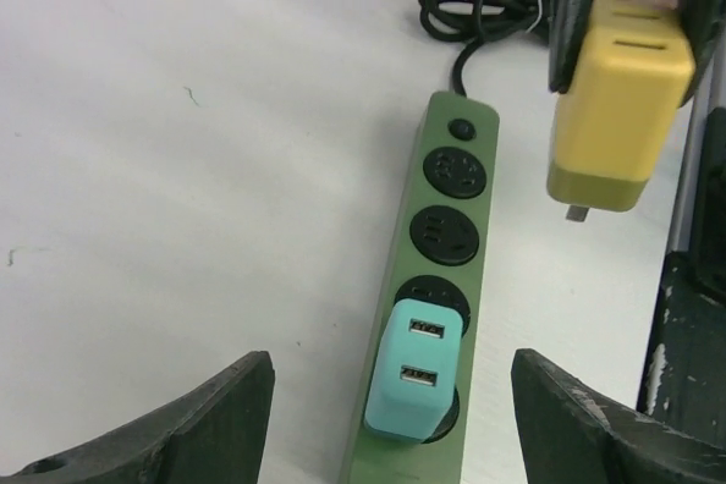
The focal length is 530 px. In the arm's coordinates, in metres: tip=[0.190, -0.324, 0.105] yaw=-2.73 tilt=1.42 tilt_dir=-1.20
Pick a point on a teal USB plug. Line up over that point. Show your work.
Teal USB plug: pixel (418, 353)
Going straight down, the gripper lands at: (372, 401)
Gap right in the image ≈ 0.014 m
Gap up in the image ≈ 0.015 m
Image right, in the arm's axes = (cos(yaw), sin(yaw)) = (cos(-2.73), sin(-2.73)) = (-0.916, -0.400)
Image up, in the arm's axes = (-sin(yaw), cos(yaw)) = (0.400, -0.916)
Move = gap right * image right + gap up * image up = 0.014 * (-0.916, -0.400) + 0.015 * (0.400, -0.916) = (-0.007, -0.019) m
New position = tip + move = (0.190, -0.324) + (-0.007, -0.019) = (0.183, -0.343) m
Length of the move = sqrt((-0.007)^2 + (-0.019)^2) = 0.02025 m
Already lined up (within 0.02 m)? 0.02025 >= 0.02, so no
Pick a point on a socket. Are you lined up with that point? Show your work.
Socket: pixel (400, 477)
Going straight down, the gripper lands at: (372, 401)
Gap right in the image ≈ 0.017 m
Gap up in the image ≈ -0.016 m
Image right, in the arm's axes = (cos(yaw), sin(yaw)) = (cos(-2.73), sin(-2.73)) = (-0.916, -0.400)
Image up, in the arm's axes = (-sin(yaw), cos(yaw)) = (0.400, -0.916)
Move = gap right * image right + gap up * image up = 0.017 * (-0.916, -0.400) + (-0.016) * (0.400, -0.916) = (-0.022, 0.008) m
New position = tip + move = (0.190, -0.324) + (-0.022, 0.008) = (0.168, -0.316) m
Length of the move = sqrt((-0.022)^2 + 0.008^2) = 0.023 m
Lined up (within 0.02 m)? 0.023 >= 0.02, so no
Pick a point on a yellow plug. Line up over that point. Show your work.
Yellow plug: pixel (619, 103)
Going straight down, the gripper lands at: (372, 401)
Gap right in the image ≈ 0.045 m
Gap up in the image ≈ 0.046 m
Image right, in the arm's axes = (cos(yaw), sin(yaw)) = (cos(-2.73), sin(-2.73)) = (-0.916, -0.400)
Image up, in the arm's axes = (-sin(yaw), cos(yaw)) = (0.400, -0.916)
Move = gap right * image right + gap up * image up = 0.045 * (-0.916, -0.400) + 0.046 * (0.400, -0.916) = (-0.023, -0.060) m
New position = tip + move = (0.190, -0.324) + (-0.023, -0.060) = (0.167, -0.384) m
Length of the move = sqrt((-0.023)^2 + (-0.060)^2) = 0.064 m
Already lined up (within 0.02 m)? 0.064 >= 0.02, so no
